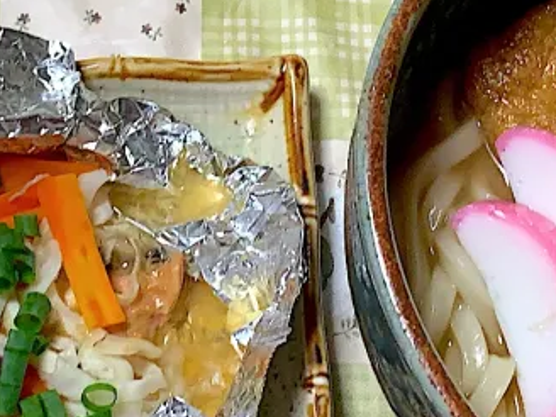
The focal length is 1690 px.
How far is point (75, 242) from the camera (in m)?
0.418
